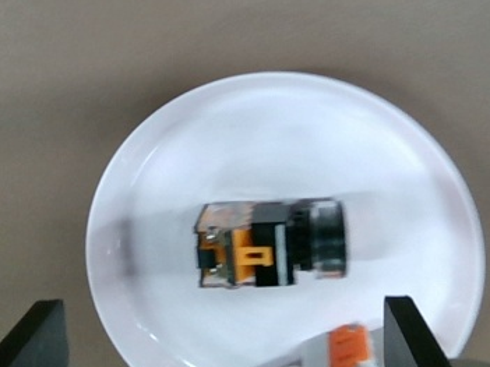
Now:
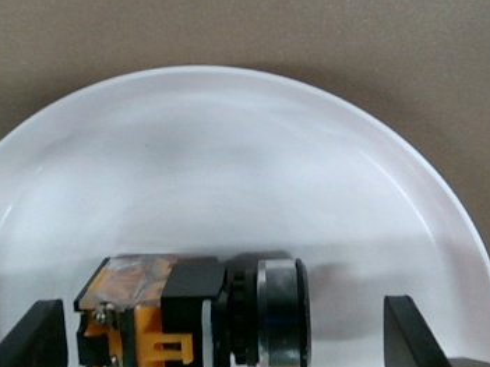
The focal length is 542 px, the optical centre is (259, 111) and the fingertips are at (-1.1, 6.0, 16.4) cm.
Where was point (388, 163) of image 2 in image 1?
[399, 136]
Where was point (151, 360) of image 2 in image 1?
[244, 264]
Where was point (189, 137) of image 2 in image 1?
[261, 120]
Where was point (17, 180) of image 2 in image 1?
[143, 154]
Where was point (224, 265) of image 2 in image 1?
[288, 206]
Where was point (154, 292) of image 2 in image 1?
[244, 221]
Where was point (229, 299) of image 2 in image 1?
[294, 225]
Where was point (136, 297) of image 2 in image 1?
[232, 224]
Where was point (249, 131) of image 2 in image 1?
[303, 115]
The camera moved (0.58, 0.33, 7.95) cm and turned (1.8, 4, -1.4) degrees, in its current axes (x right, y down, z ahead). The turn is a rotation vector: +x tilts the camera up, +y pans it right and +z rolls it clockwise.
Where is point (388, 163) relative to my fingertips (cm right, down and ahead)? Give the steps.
Match in image 1: (399, 136)
Lens distortion: small
Corrected for the turn = (399, 136) rotated by (-1.8, -4, 1.4) degrees = (359, 155)
Parallax in x = 359 - 388 = -29 px
Pixels from centre = 359 - 259 = 100 px
Depth = (focal length * move right - pixels from centre * move ahead) / parallax = (542 * 0.58 - 100 * 7.95) / (-29) = (314.36 - 795) / (-29) = -480.64 / (-29) = 16.6 cm
Right of the camera = (x - centre x) * depth / focal length = (388 - 259) * 16.6 / 542 = 4.0 cm
Down from the camera = (y - centre y) * depth / focal length = (163 - 111) * 16.6 / 542 = 1.6 cm
Offset = (right, down, depth) - fingertips = (4.0, 1.6, 16.6) - (-1.1, 6.0, 16.4) = (5.1, -4.4, 0.2) cm
Between the fingers? no
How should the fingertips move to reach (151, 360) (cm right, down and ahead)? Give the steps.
Match in image 1: (244, 264)
Lens distortion: small
Corrected for the turn = (244, 264) rotated by (-1.8, -4, 1.4) degrees = (202, 282)
Parallax in y = 282 - 360 = -78 px
Pixels from centre = 282 - 111 = 171 px
Depth = (focal length * move down - pixels from centre * move ahead) / parallax = (542 * 0.33 - 171 * 7.95) / (-78) = (178.86 - 1359.45) / (-78) = -1180.59 / (-78) = 15.1 cm
Right of the camera = (x - centre x) * depth / focal length = (151 - 259) * 15.1 / 542 = -3.0 cm
Down from the camera = (y - centre y) * depth / focal length = (360 - 111) * 15.1 / 542 = 6.9 cm
Offset = (right, down, depth) - fingertips = (-3.0, 6.9, 15.1) - (-1.1, 6.0, 16.4) = (-1.9, 0.9, -1.3) cm
Between the fingers? yes
